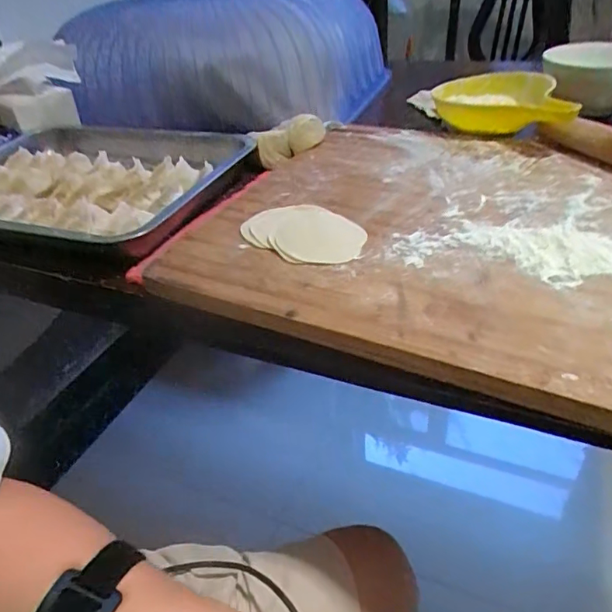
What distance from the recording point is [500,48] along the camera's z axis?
164.9 cm

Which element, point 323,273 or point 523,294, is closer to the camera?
point 523,294

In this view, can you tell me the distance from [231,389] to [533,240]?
55.22 inches

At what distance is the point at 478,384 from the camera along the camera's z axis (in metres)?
0.296

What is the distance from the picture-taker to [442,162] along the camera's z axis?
54.4cm

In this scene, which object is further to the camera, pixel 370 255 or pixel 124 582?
pixel 370 255

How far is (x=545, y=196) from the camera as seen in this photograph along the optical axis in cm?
46.1

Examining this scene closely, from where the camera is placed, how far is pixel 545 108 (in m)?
0.514

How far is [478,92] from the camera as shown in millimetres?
681

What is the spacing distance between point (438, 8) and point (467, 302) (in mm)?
1638

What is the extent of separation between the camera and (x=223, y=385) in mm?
1642

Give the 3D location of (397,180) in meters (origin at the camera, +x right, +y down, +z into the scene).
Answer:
(0.095, -0.130, 0.519)

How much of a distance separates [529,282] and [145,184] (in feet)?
1.349

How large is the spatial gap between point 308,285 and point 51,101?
0.662 metres

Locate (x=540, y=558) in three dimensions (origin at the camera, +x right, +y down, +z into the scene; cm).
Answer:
(53.3, 57.2, 113.7)

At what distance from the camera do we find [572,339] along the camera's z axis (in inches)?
12.16

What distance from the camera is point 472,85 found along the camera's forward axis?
67.7cm

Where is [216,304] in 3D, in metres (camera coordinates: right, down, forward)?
(-0.068, -0.001, 0.379)

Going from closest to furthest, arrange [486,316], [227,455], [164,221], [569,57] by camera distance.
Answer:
[486,316]
[164,221]
[569,57]
[227,455]

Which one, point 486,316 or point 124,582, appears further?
point 486,316

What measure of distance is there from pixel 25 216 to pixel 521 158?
52.5 cm

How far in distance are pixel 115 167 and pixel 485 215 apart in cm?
43.7

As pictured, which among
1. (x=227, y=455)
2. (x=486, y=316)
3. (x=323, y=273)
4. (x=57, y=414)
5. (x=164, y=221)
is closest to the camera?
(x=486, y=316)
